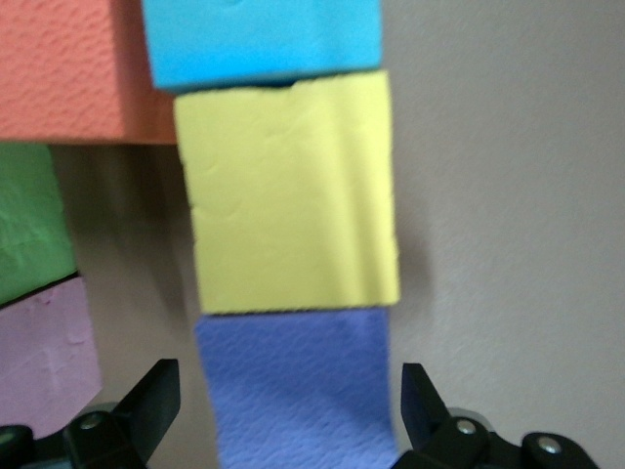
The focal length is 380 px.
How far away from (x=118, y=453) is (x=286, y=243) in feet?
0.21

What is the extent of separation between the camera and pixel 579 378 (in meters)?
0.17

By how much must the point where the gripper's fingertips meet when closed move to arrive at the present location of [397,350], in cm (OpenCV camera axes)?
(4.8, -1.1, 0.8)

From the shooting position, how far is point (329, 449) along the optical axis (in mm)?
120

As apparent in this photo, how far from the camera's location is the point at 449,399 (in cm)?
17.5

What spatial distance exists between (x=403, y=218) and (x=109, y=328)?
147 millimetres

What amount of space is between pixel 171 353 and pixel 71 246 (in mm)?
67

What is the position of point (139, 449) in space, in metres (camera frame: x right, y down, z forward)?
(-0.052, 0.062, 0.110)

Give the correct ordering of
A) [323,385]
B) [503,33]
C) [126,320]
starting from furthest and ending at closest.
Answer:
[126,320], [503,33], [323,385]

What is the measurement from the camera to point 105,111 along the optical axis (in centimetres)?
9.9

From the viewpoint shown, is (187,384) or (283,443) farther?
(187,384)

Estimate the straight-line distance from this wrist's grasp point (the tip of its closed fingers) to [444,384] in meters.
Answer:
0.07

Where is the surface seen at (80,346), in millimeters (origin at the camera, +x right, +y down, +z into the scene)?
(-108, 50, 173)

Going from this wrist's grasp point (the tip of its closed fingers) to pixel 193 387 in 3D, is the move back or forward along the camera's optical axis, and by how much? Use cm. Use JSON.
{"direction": "forward", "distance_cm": 2.0}

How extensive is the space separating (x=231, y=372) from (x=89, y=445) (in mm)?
40

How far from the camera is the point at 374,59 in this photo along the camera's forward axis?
0.09 m

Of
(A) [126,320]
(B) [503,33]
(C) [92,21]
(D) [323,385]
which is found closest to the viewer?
(C) [92,21]

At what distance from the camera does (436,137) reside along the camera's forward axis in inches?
5.99

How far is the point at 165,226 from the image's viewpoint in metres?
0.17

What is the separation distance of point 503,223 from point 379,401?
9.1cm

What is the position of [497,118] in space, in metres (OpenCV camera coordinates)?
(0.072, -0.047, 0.149)

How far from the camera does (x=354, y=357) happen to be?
113mm

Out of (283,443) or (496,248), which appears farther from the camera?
(496,248)

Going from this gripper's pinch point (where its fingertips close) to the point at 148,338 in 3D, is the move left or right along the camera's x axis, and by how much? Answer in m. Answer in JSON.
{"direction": "left", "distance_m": 0.069}

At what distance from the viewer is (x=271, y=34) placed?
0.301 ft

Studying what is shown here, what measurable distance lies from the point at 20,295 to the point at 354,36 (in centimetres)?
15.1

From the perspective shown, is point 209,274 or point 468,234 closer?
point 209,274
